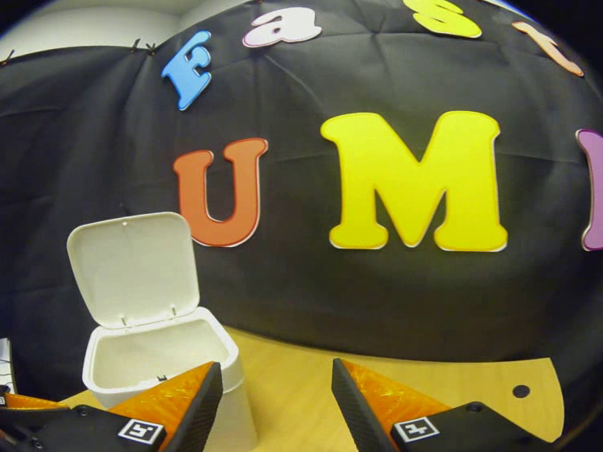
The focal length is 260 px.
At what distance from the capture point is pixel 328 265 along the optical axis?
549 millimetres

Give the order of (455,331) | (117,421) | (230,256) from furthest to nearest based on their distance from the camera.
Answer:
(230,256)
(455,331)
(117,421)

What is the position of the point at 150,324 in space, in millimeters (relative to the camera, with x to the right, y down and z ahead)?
(-254, 185, 352)

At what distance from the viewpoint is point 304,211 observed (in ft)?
1.82

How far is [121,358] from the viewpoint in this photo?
1.001 ft

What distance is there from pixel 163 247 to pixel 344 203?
0.35 meters

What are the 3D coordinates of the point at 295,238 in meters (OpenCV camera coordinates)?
(-0.012, 0.031, 0.570)

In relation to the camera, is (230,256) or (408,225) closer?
(408,225)

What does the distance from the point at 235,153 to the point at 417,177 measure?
426 mm

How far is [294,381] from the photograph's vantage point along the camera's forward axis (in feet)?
1.66

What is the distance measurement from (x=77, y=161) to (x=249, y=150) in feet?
2.03

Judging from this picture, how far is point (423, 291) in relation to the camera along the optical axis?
47.0cm

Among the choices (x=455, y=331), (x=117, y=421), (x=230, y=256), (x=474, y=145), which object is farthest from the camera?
(x=230, y=256)

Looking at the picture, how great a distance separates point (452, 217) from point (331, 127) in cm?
31.7

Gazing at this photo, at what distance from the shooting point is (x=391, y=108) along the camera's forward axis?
45.9cm

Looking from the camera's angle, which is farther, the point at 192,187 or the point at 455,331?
the point at 192,187

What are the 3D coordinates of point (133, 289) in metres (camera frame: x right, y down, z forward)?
(-0.267, 0.108, 0.334)

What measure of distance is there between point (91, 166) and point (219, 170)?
0.52 metres

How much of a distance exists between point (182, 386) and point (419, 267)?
0.47 metres

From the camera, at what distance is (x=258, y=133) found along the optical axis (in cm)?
58.0

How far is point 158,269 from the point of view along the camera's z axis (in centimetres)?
35.8

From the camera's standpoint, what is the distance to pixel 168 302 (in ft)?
1.23

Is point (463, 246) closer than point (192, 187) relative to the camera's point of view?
Yes
